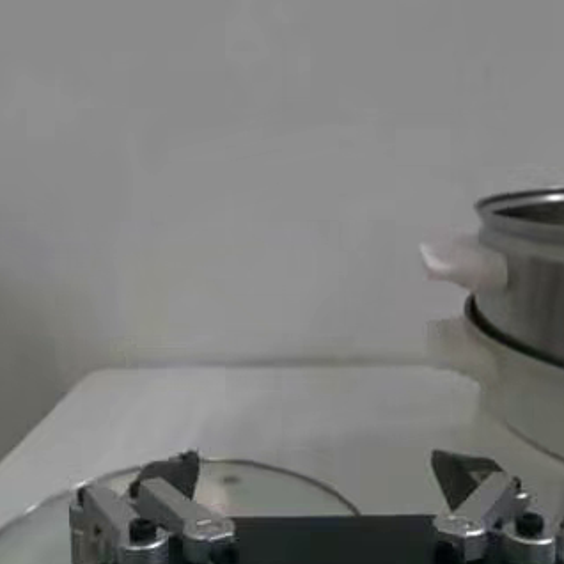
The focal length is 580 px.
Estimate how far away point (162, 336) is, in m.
0.73
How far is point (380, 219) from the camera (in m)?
0.66
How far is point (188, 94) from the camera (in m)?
0.64
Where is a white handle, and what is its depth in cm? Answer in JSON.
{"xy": [462, 263], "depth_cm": 34.4}
